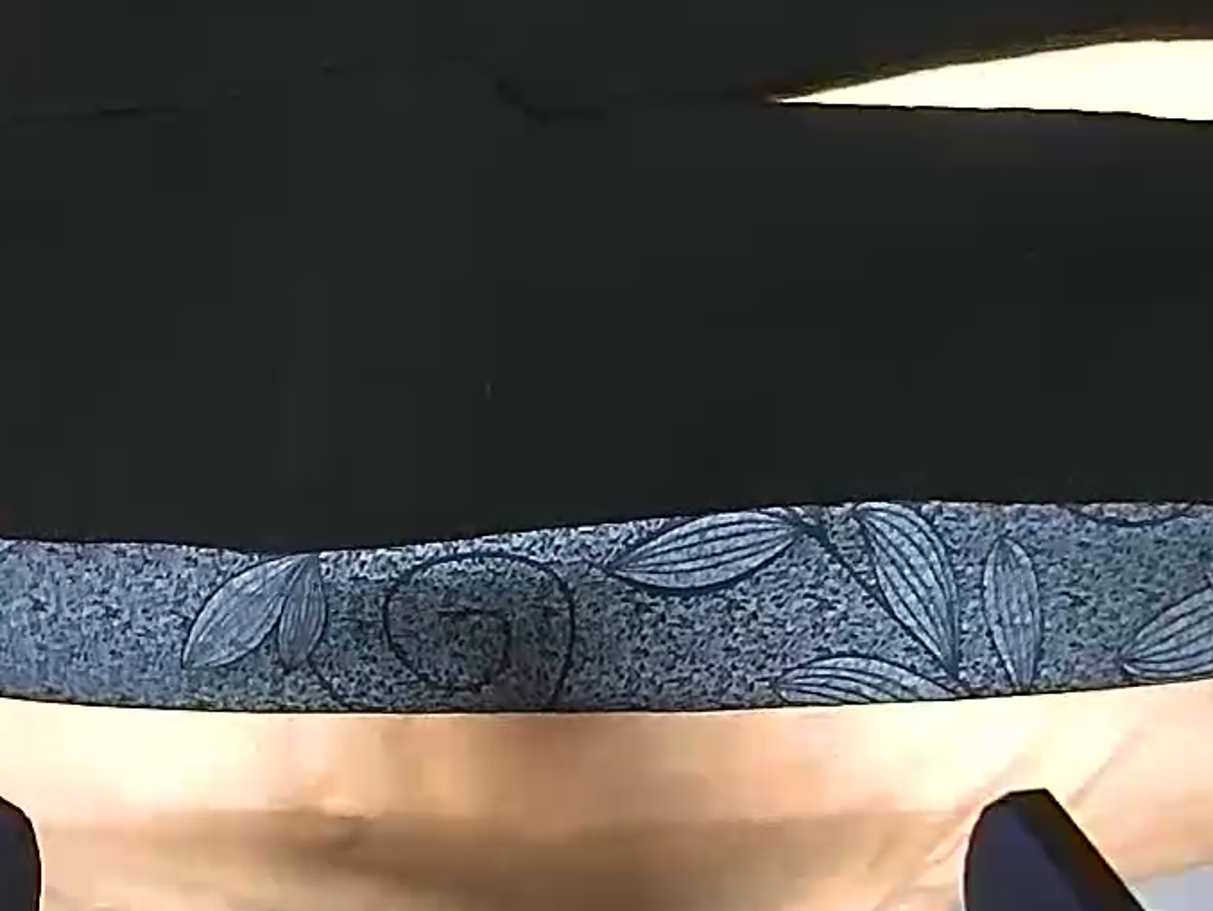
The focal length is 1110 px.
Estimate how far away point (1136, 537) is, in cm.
28.6
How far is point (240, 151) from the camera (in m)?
0.349
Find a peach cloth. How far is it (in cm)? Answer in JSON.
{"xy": [817, 822], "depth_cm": 31.1}
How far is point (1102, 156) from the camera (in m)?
0.305
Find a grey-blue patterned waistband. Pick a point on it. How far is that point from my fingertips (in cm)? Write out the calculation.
Where the fingertips would meet: at (511, 781), depth ≈ 12.9 cm
Grey-blue patterned waistband: at (839, 605), depth ≈ 30.4 cm
Forward = object depth - fingertip depth = 30.4 - 12.9 = 17.5 cm
Right of the fingertips ≈ 9.5 cm
Down from the fingertips ≈ 0.0 cm
Straight-line distance = √(forward² + right² + down²) = √(17.5² + 9.5² + 0.0²) = 19.9 cm
